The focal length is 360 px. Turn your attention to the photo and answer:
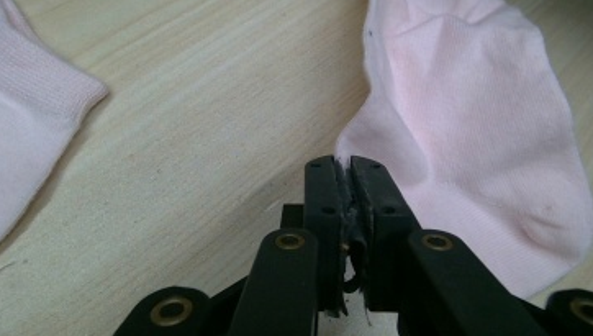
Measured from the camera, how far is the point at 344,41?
0.143 meters

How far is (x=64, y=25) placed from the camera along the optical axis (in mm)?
128

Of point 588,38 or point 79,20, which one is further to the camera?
point 588,38

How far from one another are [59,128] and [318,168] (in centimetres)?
8.3

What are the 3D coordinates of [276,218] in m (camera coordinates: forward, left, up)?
(0.115, 0.006, -0.016)

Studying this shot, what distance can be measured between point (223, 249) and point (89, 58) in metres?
0.082

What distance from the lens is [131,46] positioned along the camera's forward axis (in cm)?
12.9

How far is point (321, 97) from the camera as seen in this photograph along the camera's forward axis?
0.133m

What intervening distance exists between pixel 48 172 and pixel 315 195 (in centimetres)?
8.3

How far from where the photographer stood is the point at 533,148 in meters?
0.115

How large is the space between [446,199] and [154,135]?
0.096 m

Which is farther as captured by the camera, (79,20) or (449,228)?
(79,20)

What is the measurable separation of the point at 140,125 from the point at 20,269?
0.052 meters

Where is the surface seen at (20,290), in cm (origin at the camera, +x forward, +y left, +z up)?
(9.8, 7.5, -3.3)

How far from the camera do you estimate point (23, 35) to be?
123mm

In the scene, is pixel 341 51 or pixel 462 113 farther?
pixel 341 51

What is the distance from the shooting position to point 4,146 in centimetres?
10.8

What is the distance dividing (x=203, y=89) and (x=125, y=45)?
0.108 ft

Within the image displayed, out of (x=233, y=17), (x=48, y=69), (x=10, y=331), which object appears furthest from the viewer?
(x=233, y=17)

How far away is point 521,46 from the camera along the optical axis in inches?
5.29

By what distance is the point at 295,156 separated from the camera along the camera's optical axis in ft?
0.404

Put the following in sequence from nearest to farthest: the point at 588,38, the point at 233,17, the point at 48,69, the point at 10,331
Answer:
the point at 10,331 → the point at 48,69 → the point at 233,17 → the point at 588,38

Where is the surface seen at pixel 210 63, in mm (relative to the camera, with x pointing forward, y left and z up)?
(131, 31, 38)
